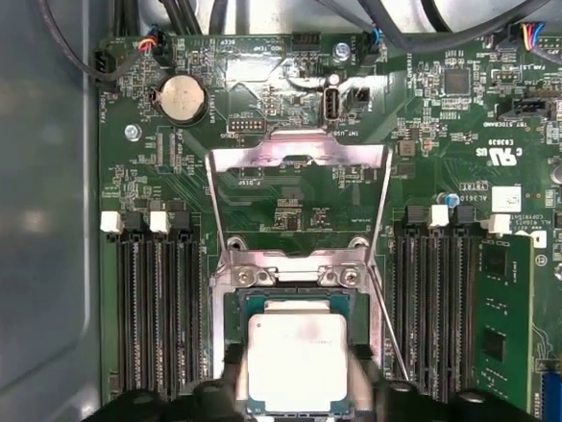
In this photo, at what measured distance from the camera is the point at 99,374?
17.4cm

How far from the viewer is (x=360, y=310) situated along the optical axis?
6.68 inches

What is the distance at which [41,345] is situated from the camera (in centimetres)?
13.6

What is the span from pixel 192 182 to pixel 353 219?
0.244 feet

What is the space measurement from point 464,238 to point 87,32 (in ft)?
0.617

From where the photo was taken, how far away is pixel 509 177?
0.171 metres

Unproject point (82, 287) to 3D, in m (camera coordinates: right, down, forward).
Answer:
(-0.087, 0.033, 0.164)

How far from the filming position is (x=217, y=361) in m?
0.172

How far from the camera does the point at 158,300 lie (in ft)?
0.561

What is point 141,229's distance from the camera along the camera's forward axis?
15.9 centimetres

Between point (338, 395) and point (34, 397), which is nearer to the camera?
point (34, 397)

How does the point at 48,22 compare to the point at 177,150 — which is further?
the point at 177,150

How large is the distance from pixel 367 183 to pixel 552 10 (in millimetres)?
123

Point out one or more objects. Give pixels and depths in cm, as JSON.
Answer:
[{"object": "chip", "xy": [298, 353], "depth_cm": 16.0}, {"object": "grey case wall", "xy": [29, 218], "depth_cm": 12.9}, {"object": "cpu cover", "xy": [298, 154], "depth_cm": 16.7}, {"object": "green board", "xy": [452, 121], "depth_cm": 17.1}, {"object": "green motherboard", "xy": [432, 121], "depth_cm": 17.1}]

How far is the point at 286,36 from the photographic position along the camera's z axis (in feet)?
0.562

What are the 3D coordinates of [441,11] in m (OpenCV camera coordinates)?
(0.078, -0.097, 0.184)

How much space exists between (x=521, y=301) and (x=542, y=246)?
0.146 feet

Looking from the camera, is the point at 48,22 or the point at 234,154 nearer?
the point at 48,22
